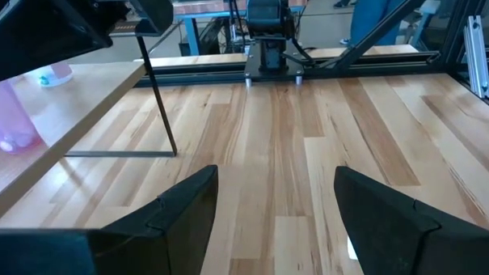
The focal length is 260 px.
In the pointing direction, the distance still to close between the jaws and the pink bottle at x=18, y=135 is 6.5 centimeters.
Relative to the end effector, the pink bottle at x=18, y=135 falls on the left.
